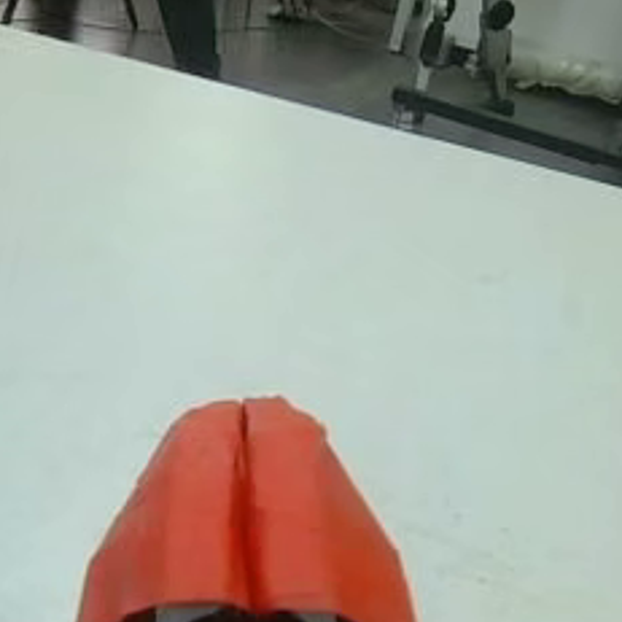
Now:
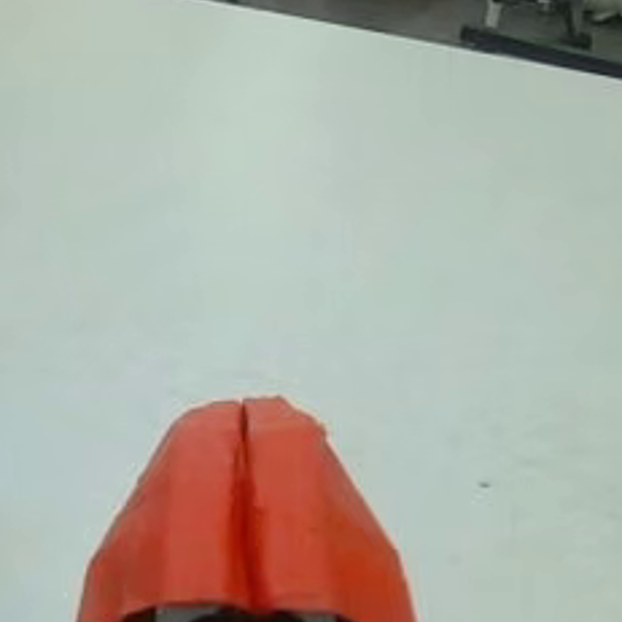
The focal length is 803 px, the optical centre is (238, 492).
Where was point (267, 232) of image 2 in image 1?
[196, 300]
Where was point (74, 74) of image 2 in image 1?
[10, 130]
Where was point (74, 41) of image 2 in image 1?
[11, 96]
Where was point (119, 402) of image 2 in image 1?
[44, 469]
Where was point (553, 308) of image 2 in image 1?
[464, 384]
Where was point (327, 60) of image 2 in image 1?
[259, 129]
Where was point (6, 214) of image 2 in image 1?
out of view
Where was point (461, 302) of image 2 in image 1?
[379, 376]
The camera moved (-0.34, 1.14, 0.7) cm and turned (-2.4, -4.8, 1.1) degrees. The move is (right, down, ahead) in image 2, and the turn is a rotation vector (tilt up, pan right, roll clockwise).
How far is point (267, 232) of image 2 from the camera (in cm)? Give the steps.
Same point in image 1: (196, 300)
Lens distortion: small
Corrected for the turn = (196, 300) rotated by (2.4, 4.8, -1.1) degrees = (259, 264)
Shift in y = 264 − 232 = 32 px
Pixels from centre = 264 − 492 = -228 px
Depth = (focal length × move down − pixels from centre × move ahead) ÷ shift = (803 × 1.14 − (-228) × 0.7) ÷ 32 = (915.42 − (-159.6)) ÷ 32 = 1075.02 ÷ 32 = 33.6 cm
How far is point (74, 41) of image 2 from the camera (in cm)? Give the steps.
Same point in image 1: (11, 96)
Lens distortion: small
Corrected for the turn = (11, 96) rotated by (2.4, 4.8, -1.1) degrees = (70, 66)
Shift in y = 66 − 41 = 25 px
Pixels from centre = 66 − 492 = -426 px
Depth = (focal length × move down − pixels from centre × move ahead) ÷ shift = (803 × 1.14 − (-426) × 0.7) ÷ 25 = (915.42 − (-298.2)) ÷ 25 = 1213.62 ÷ 25 = 48.5 cm
